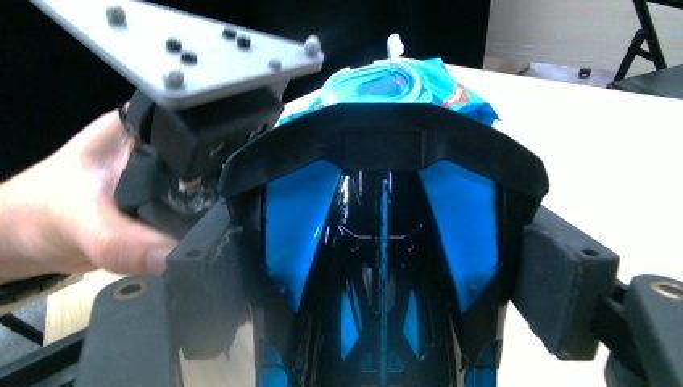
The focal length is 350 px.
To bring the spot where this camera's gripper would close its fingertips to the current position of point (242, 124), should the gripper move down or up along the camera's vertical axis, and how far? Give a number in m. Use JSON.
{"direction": "up", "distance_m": 0.031}

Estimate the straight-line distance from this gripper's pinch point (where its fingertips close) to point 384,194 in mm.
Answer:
33

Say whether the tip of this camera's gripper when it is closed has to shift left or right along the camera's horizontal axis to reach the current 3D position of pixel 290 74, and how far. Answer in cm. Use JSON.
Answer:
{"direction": "left", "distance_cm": 2.6}

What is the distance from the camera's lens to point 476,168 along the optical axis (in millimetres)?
72

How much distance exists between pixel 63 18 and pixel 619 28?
6.362 feet

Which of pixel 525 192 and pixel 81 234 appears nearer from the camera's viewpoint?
pixel 525 192

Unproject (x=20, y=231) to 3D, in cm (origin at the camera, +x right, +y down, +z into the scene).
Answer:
(-13.7, 1.6, 14.9)

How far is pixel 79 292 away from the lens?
1.035 feet

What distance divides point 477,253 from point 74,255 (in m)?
0.161

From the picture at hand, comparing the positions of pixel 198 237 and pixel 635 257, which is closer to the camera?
pixel 198 237

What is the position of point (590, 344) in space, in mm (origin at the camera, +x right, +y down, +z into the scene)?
(50, 30, 69)

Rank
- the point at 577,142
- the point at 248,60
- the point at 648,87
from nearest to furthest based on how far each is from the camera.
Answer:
the point at 248,60
the point at 577,142
the point at 648,87

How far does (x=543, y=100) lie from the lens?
0.413 m

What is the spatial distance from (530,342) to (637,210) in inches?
5.68

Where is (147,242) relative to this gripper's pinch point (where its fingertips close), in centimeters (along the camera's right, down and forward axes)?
(-7.7, 1.1, 1.1)

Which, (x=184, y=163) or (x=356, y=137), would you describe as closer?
(x=356, y=137)

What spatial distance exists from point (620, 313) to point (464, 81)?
0.498m

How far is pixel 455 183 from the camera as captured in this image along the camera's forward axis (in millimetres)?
75

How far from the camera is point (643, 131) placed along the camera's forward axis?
328 millimetres

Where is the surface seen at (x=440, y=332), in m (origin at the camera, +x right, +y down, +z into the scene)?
(0.024, 0.033, 0.082)

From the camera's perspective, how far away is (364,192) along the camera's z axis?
0.263 feet

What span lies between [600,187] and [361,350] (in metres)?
0.289

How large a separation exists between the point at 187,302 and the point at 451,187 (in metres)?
0.058

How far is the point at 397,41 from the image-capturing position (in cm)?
32.9

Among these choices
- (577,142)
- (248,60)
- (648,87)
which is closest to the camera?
(248,60)

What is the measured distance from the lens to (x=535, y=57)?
5.399 ft

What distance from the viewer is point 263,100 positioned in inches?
5.18
